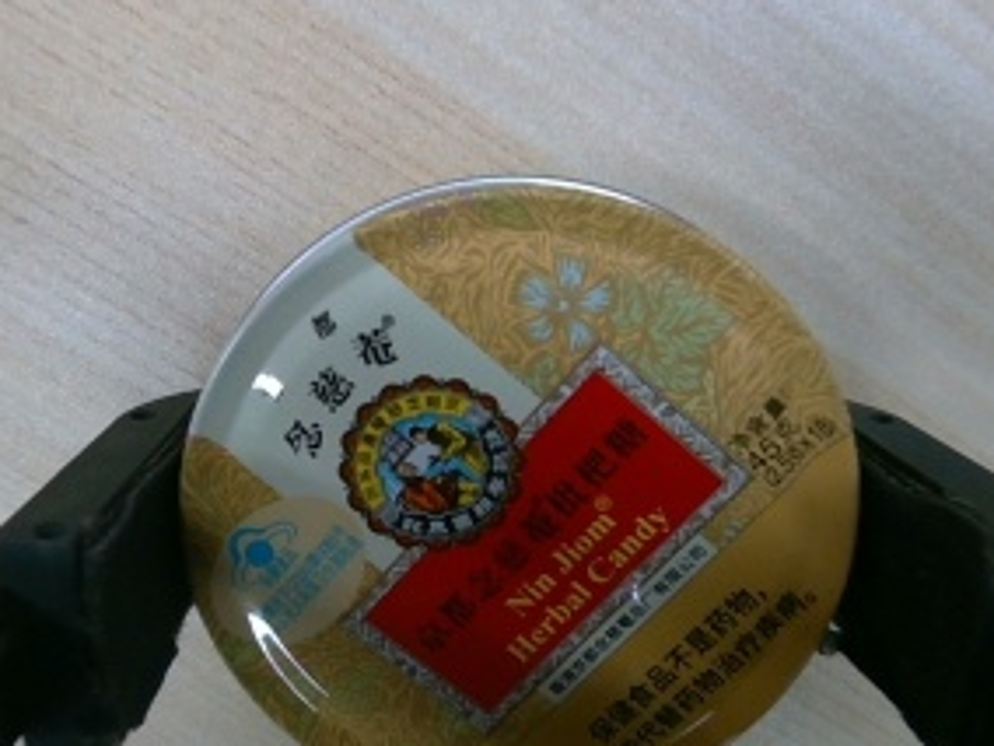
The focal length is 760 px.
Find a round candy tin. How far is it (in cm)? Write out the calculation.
Position in the image: (519, 464)
Edges: (183, 490), (855, 490)
Size in the image = 855 - 183 = 672 px
Real size ≈ 6.2 cm
Distance from the camera = focal length * real size / size in the image = 760 * 6.2 / 672 = 7.0 cm
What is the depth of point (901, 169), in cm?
9.2
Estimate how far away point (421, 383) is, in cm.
6.6
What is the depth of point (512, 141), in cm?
9.2
